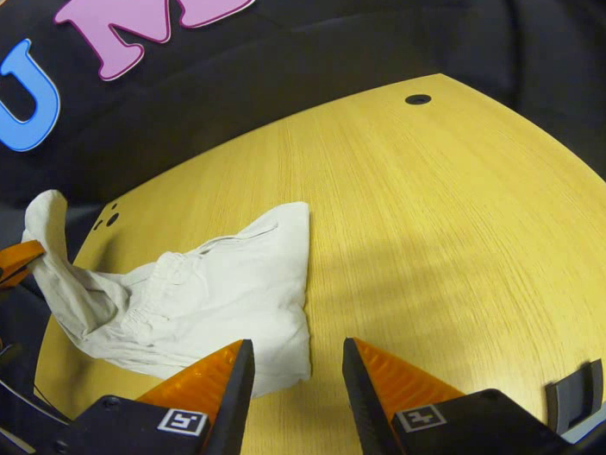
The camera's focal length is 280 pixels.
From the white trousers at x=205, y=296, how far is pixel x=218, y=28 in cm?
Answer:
About 57.3 cm apart.
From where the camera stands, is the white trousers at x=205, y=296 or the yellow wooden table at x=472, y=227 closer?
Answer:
That would be the yellow wooden table.
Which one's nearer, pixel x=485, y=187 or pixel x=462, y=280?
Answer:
That's pixel x=462, y=280.
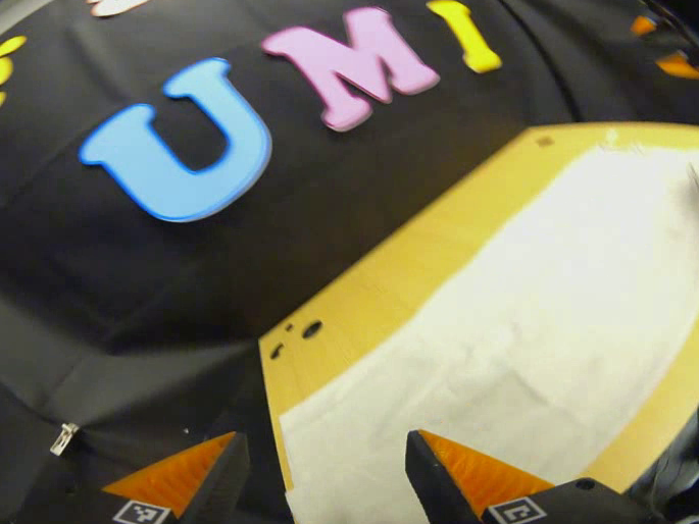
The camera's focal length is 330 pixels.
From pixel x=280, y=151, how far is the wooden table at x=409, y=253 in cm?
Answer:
About 37.1 cm apart.
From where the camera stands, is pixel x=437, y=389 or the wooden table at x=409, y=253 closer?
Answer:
That would be pixel x=437, y=389.
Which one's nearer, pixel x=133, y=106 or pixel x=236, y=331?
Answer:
That's pixel x=133, y=106.
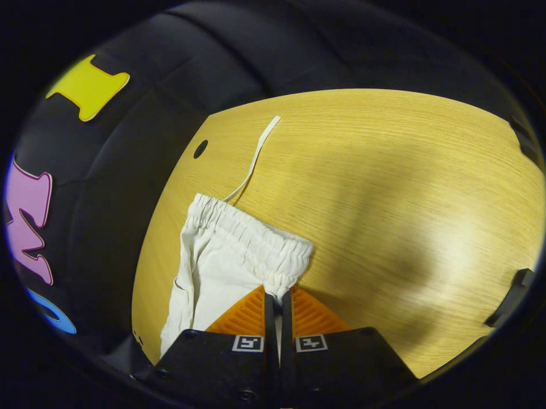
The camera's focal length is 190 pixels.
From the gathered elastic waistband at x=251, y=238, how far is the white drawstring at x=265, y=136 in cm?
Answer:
About 18.2 cm apart.
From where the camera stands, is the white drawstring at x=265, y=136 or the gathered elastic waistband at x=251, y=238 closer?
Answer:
That would be the gathered elastic waistband.
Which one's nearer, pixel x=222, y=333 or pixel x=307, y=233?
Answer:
That's pixel x=222, y=333.
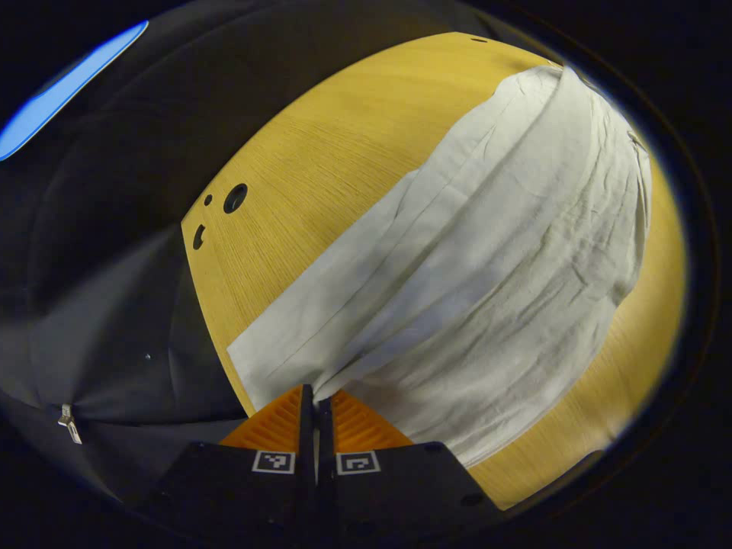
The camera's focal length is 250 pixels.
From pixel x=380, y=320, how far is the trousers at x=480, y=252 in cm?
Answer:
About 8.3 cm apart.
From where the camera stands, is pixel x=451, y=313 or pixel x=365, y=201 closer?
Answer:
That would be pixel x=451, y=313.
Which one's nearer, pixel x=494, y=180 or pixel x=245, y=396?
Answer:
That's pixel x=494, y=180.
